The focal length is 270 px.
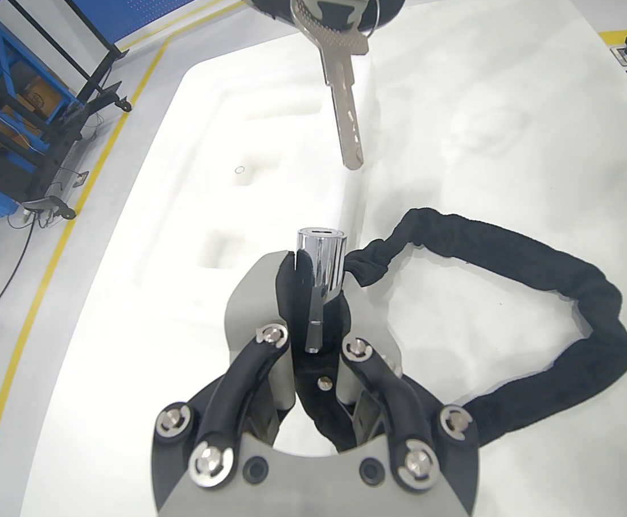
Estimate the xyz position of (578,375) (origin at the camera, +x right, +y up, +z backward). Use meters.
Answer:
(0.160, -0.070, -0.148)

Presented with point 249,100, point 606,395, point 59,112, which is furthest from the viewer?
point 59,112

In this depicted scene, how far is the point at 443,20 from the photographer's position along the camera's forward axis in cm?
37.0

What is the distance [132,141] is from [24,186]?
70.1 centimetres

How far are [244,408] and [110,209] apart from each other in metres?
1.854

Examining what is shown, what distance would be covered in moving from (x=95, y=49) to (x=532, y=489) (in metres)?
3.991

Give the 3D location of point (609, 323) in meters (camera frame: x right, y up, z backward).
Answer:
(0.184, -0.039, -0.153)

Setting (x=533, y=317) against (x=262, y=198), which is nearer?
(x=533, y=317)

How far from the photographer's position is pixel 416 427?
0.062 metres

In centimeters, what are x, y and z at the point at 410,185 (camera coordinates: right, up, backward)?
(9.1, 6.8, -25.9)

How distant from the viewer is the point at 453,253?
0.206 m

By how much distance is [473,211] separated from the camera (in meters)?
0.229

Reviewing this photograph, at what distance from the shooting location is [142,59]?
2495mm

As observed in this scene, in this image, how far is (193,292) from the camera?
225 millimetres

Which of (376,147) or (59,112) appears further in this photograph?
(59,112)

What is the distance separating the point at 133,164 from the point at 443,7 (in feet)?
5.914

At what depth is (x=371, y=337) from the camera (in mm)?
89

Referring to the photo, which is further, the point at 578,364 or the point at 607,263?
the point at 607,263

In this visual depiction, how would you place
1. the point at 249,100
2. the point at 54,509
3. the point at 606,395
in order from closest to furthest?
the point at 606,395
the point at 54,509
the point at 249,100

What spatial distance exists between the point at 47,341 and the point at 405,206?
1.708m

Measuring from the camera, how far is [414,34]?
36.9cm

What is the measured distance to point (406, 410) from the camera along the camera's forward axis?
0.215 feet

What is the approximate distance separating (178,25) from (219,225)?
340.3 centimetres
